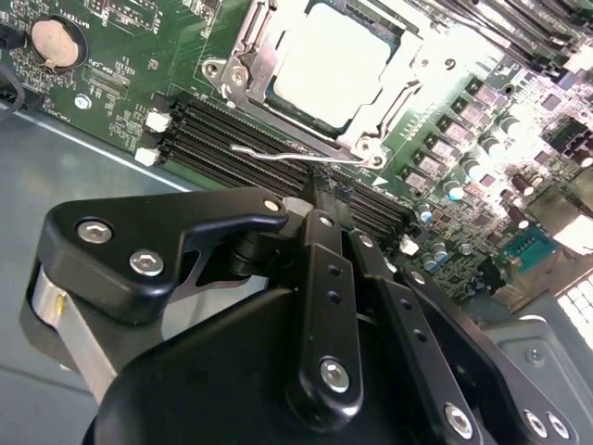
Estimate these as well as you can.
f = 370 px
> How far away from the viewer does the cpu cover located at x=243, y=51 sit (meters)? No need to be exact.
0.16 meters
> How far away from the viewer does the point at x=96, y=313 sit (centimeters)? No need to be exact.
7 centimeters
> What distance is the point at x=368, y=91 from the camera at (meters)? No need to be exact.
0.17 meters
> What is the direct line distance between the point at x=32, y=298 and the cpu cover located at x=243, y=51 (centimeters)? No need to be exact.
13 centimeters
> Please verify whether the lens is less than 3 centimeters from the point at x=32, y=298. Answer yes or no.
no
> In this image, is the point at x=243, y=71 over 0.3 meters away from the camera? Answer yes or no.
no
